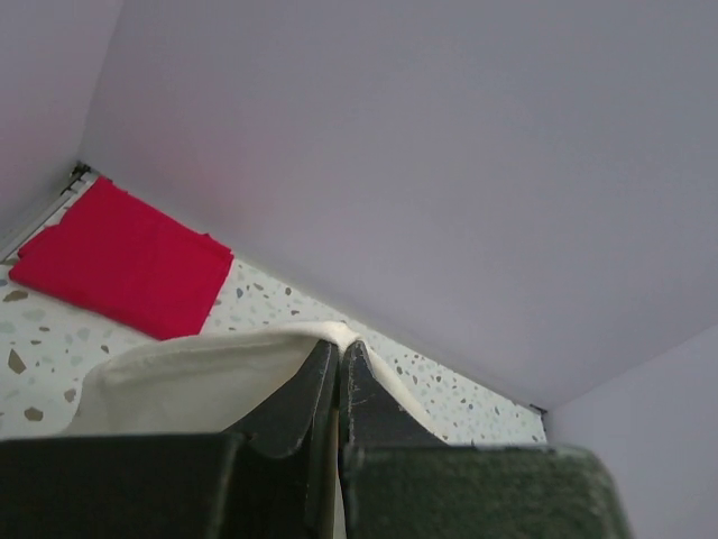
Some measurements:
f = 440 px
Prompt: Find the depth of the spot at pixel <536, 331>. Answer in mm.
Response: about 940 mm

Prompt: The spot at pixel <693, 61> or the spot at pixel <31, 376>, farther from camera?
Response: the spot at pixel <693, 61>

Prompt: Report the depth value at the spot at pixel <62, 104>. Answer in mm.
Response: about 567 mm

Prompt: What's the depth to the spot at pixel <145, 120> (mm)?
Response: about 668 mm

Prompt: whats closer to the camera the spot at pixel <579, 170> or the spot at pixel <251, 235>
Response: the spot at pixel <579, 170>

